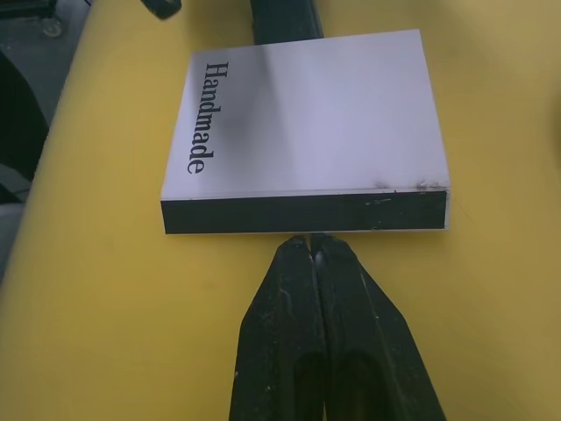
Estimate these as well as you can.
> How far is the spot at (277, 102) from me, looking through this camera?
11.5 cm
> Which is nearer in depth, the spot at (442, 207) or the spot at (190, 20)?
the spot at (442, 207)
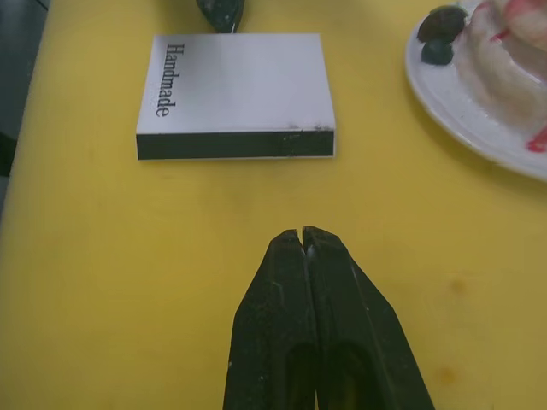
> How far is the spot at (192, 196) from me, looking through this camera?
14.0 cm
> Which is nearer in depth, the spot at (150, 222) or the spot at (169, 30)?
the spot at (150, 222)
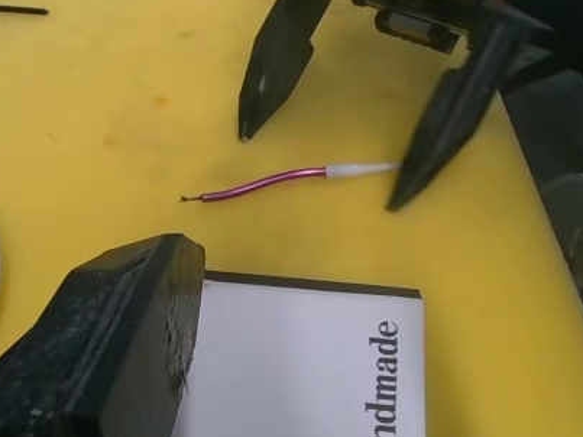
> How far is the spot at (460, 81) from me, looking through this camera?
18.7 cm
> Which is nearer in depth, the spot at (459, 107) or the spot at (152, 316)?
the spot at (152, 316)
